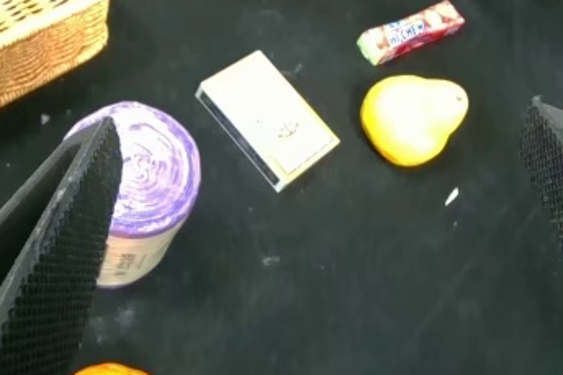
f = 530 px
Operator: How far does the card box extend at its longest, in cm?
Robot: 10 cm
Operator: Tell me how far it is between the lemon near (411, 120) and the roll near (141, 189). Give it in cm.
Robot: 24 cm
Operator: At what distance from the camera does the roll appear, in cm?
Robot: 23 cm
